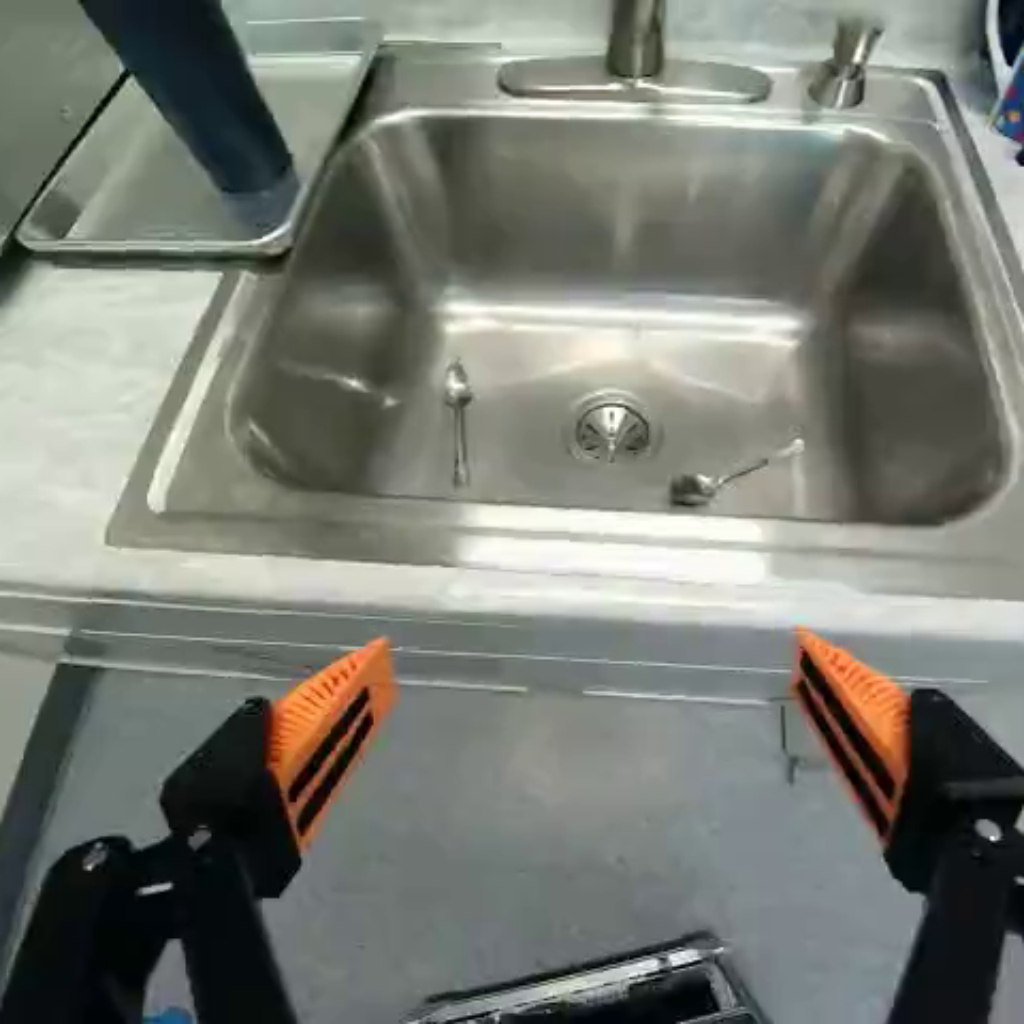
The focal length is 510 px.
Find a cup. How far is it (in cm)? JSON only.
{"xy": [210, 109], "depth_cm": 37.1}
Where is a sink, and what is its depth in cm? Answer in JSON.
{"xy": [613, 193], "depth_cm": 54.3}
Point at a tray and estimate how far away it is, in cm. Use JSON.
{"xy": [146, 242], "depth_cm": 39.9}
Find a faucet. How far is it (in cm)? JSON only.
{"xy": [634, 43], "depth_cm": 46.0}
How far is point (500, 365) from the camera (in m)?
0.627
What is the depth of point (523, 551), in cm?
31.4
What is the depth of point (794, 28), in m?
0.500
